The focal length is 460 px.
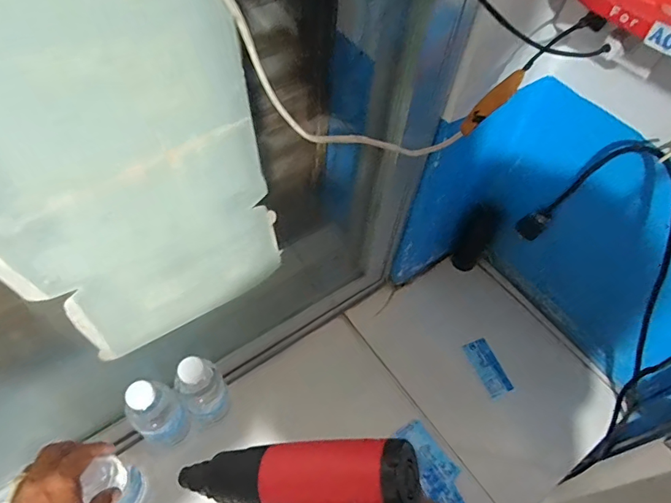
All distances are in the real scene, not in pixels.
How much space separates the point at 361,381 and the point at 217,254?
365 mm

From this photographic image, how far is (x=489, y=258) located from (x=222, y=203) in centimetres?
59.6

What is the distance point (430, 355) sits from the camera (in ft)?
2.628

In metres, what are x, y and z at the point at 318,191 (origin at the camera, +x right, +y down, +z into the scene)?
(-0.033, -0.117, 0.910)

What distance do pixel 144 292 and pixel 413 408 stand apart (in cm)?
46.6

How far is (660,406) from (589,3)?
595 mm

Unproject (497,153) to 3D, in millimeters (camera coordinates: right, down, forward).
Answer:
(249, -150, 712)

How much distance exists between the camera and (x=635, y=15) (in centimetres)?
39.8

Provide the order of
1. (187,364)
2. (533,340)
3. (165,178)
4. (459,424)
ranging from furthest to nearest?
(533,340) → (459,424) → (187,364) → (165,178)

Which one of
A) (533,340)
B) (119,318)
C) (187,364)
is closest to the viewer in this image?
(119,318)

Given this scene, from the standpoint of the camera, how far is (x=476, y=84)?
549 millimetres

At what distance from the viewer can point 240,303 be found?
0.718 meters

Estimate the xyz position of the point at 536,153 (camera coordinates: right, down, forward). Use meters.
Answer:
(0.303, -0.148, 0.698)

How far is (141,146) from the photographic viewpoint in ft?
1.155

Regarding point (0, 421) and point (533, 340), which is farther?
point (533, 340)

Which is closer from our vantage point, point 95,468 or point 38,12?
point 38,12

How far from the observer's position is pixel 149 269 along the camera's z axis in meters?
0.463

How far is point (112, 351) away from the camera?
1.721 ft

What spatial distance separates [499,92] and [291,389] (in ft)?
1.704

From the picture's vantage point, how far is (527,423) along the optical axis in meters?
0.745

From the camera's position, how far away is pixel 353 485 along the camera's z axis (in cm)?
42.8

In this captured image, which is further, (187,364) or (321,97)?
(321,97)

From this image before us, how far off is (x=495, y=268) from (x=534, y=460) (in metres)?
0.340
